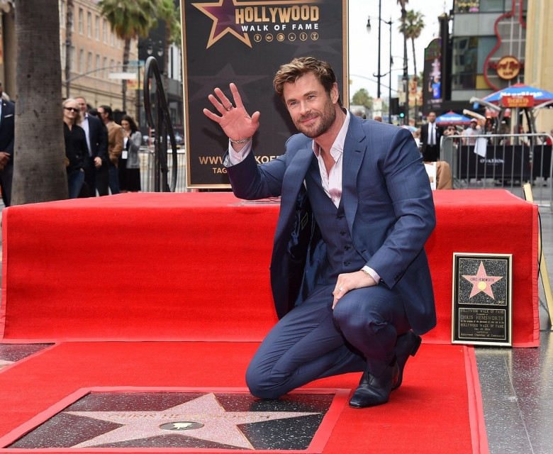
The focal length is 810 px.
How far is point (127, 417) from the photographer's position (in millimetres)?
3889

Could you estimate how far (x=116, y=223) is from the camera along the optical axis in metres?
5.57

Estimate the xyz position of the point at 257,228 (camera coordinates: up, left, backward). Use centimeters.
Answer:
(-1, 13, -546)

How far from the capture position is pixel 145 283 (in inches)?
222

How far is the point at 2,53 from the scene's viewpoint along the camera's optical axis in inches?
1642

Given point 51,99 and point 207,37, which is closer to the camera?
point 207,37

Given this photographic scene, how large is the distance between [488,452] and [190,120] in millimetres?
4219

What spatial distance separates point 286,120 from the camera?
658cm

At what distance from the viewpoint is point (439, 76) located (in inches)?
2822

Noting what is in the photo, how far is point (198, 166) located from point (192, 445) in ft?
12.3

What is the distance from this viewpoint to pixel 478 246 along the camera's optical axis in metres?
5.34

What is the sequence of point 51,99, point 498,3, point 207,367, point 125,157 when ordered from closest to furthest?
point 207,367, point 51,99, point 125,157, point 498,3

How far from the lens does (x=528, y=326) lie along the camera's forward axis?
5.37 meters

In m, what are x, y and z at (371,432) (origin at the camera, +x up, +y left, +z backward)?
(-0.92, -0.43, -3.60)

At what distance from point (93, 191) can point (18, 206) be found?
6.90 metres

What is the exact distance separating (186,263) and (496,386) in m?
2.25

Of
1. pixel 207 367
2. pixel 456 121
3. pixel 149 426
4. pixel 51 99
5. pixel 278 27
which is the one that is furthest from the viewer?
pixel 456 121

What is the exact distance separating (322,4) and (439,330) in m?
2.65

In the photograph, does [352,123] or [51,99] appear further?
[51,99]

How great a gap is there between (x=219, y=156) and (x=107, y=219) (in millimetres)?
1565

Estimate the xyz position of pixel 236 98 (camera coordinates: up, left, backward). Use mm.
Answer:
(620, 193, -3889)

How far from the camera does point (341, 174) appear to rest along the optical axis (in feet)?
13.0

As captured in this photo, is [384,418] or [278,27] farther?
[278,27]
